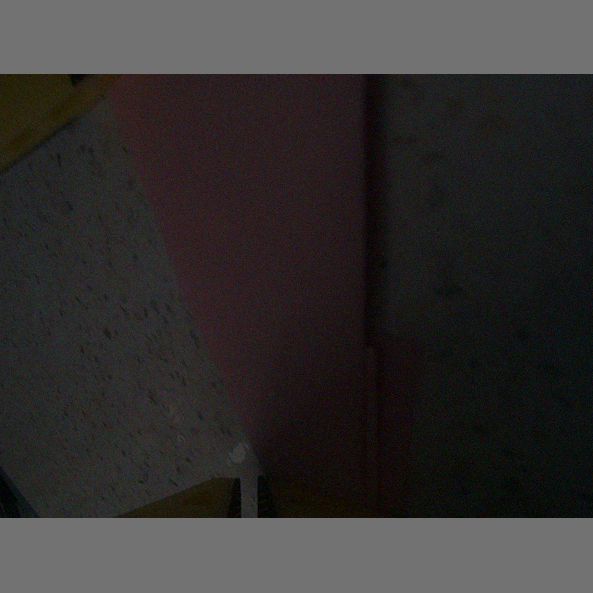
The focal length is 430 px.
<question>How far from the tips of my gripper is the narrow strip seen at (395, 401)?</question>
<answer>~4.4 centimetres</answer>
